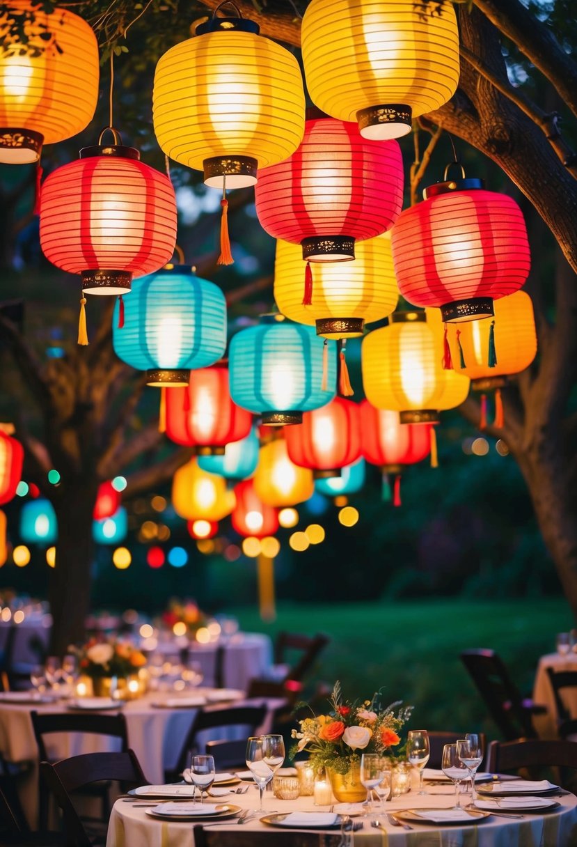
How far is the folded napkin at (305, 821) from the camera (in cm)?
322.9
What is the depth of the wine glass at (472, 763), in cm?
342.4
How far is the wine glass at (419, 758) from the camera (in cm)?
356.1
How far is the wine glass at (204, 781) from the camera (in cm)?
335.0
